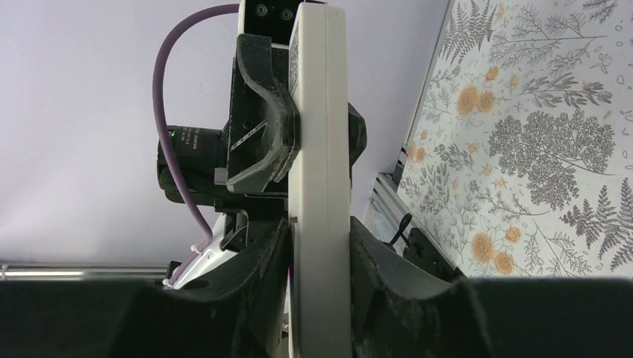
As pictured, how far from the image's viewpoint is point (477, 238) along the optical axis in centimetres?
45.0

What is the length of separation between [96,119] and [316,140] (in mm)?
656

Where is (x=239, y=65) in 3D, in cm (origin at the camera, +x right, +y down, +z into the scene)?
(-4.6, -6.8, 18.6)

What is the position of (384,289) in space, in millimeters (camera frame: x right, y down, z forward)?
(13, 22, 66)

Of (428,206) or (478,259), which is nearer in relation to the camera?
(478,259)

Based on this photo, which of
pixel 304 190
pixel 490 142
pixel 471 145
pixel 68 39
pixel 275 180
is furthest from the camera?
pixel 68 39

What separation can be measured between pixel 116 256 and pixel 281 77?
756 mm

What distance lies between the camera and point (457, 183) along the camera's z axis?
19.67 inches

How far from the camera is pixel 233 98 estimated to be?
7.73 inches

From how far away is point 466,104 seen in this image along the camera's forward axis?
1.607 ft

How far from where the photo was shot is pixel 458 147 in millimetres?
501

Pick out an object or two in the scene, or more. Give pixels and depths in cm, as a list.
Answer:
- remote (321, 149): 12.1 cm

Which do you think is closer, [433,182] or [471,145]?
[471,145]

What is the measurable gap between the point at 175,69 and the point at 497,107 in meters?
0.545

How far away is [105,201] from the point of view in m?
0.690

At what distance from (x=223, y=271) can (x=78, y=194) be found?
761mm

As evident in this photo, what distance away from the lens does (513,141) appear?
1.316 feet

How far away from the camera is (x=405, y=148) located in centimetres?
69.3
